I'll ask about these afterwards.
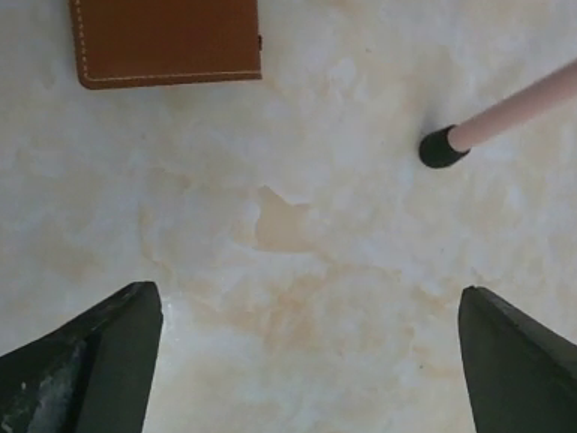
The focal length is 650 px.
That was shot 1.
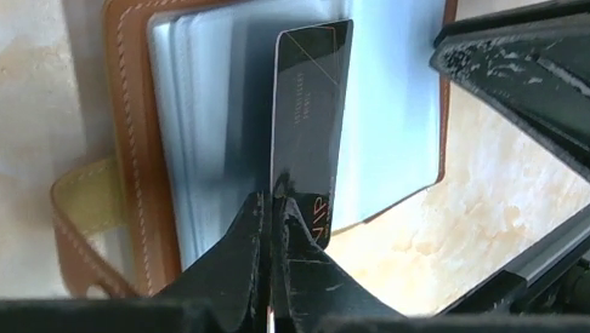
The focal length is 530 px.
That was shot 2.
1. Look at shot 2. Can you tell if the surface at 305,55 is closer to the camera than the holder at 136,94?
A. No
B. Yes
A.
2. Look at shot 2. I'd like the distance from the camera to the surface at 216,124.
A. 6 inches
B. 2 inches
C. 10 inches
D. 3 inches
A.
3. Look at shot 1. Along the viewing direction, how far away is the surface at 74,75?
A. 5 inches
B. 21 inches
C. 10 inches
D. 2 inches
C.
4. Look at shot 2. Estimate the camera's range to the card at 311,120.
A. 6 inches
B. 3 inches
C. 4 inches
A.
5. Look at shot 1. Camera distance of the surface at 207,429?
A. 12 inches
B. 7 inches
A.
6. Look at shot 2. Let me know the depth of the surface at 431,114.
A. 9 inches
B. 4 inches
A.
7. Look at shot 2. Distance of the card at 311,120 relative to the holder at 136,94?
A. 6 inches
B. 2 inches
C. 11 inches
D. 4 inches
B.
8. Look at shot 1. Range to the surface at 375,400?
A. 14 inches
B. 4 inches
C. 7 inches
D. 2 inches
A.
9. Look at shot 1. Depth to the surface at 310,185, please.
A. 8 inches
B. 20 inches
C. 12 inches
C.
